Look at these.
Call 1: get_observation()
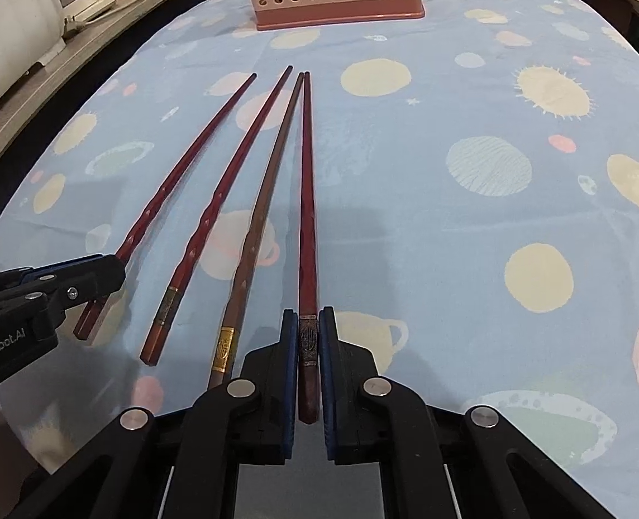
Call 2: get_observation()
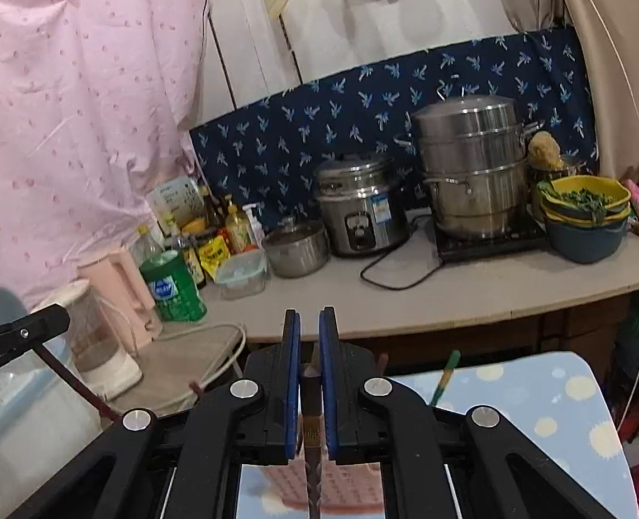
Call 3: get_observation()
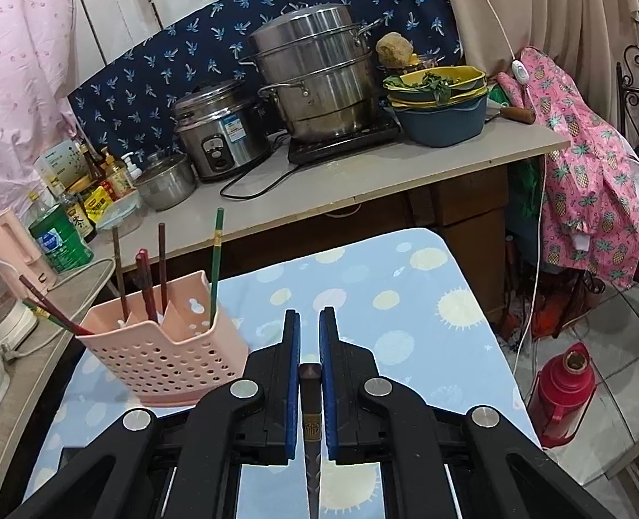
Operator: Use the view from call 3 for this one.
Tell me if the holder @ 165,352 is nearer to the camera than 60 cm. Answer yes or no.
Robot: Yes.
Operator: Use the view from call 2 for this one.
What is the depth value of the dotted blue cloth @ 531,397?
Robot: 42.5 cm.
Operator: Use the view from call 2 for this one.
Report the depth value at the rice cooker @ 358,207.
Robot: 89.9 cm.
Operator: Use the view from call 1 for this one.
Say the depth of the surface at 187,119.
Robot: 24.7 cm.
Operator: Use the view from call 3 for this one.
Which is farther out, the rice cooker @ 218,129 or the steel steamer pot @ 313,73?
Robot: The rice cooker.
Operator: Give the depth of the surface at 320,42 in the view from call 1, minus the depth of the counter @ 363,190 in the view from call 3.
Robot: -38.3 cm.
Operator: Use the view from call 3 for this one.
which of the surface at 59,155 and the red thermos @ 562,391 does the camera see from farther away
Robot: The surface at 59,155.
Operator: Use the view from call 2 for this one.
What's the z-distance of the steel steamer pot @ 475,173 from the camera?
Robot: 69.1 cm.
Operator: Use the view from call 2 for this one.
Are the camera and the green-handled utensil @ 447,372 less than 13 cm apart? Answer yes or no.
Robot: No.
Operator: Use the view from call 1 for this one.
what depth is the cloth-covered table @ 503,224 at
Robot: 15.0 cm.
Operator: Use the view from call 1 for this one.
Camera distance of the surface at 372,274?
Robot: 15.2 cm.
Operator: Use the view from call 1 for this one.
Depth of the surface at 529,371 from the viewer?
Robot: 11.5 cm.
